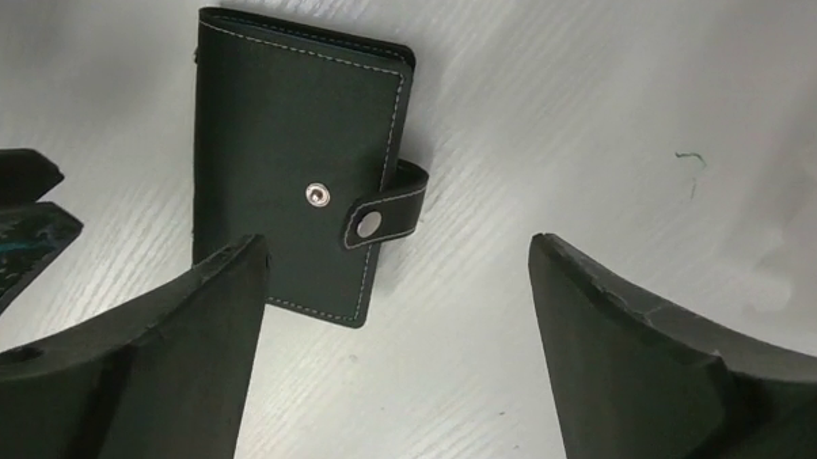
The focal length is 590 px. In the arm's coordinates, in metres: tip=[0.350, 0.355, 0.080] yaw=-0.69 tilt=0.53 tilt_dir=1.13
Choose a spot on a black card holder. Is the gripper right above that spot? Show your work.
Black card holder: pixel (303, 179)
Spot straight below the gripper: (424, 155)
Offset right in the image ≈ -0.040 m
Offset up in the image ≈ -0.006 m
Image right, in the arm's axes = (cos(yaw), sin(yaw)) = (cos(-0.69), sin(-0.69)) = (0.771, -0.637)
Image up, in the arm's axes = (-sin(yaw), cos(yaw)) = (0.637, 0.771)
Move = offset right × image right + offset up × image up = -0.040 × (0.771, -0.637) + (-0.006) × (0.637, 0.771) = (-0.035, 0.021) m
New position = tip + move = (0.350, 0.355) + (-0.035, 0.021) = (0.315, 0.376) m
Distance to move = √((-0.035)² + 0.021²) = 0.041 m
Lined up (within 0.02 m)? 0.041 ≥ 0.02, so no
